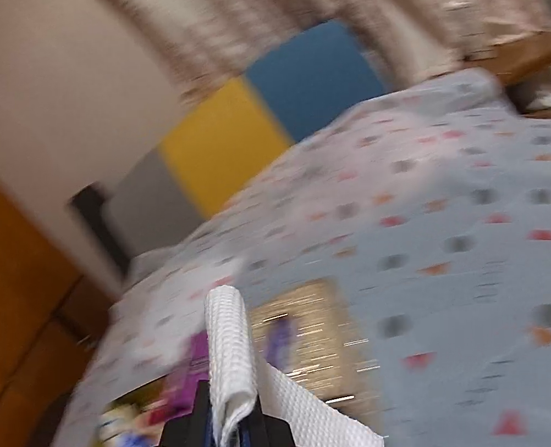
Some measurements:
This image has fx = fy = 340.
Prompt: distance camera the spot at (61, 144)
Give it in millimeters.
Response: The depth is 1342 mm.

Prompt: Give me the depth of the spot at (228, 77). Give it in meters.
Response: Maybe 1.201 m.

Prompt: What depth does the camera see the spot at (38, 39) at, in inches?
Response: The depth is 44.0 in.

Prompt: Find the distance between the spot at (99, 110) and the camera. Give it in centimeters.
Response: I'd estimate 128.8 cm.

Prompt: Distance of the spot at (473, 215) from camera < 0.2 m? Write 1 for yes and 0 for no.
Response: 0

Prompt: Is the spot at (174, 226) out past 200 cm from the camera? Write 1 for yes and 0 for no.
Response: 0

